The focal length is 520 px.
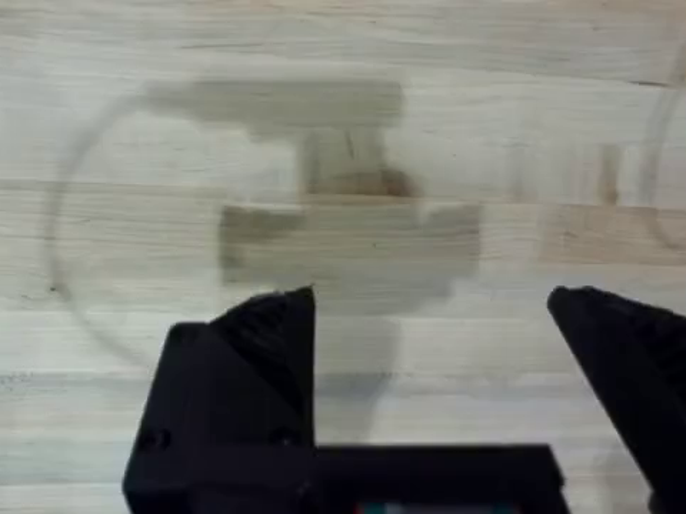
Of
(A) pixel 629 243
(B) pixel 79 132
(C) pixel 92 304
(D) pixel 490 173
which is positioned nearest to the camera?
(B) pixel 79 132

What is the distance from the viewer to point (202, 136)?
35.4 centimetres

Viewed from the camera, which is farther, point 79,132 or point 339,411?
point 339,411

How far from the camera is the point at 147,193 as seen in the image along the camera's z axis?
35.6cm

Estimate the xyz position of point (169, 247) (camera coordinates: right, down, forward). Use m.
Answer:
(-0.124, -0.007, 0.365)

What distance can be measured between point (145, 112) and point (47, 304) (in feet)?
0.502

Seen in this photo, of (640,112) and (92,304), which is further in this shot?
(640,112)

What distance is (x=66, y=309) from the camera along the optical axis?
0.361 meters

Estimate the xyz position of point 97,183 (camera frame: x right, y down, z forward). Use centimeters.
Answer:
(-16.8, -5.1, 34.9)

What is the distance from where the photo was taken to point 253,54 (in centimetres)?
35.0

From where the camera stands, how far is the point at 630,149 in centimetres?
40.5

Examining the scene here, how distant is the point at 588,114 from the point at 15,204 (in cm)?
41.2

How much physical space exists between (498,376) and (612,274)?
0.394ft

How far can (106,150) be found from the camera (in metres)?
0.346

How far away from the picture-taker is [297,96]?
360mm

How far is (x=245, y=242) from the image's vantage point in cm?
37.3

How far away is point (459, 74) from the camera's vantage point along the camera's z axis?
374 millimetres

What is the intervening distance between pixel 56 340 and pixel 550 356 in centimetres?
38.0

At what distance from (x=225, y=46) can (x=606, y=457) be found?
0.450 m

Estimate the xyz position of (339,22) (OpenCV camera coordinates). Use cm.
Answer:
(-0.3, -15.9, 35.5)

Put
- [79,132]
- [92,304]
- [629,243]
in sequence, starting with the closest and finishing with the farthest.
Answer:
1. [79,132]
2. [92,304]
3. [629,243]

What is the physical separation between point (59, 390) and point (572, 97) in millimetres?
433
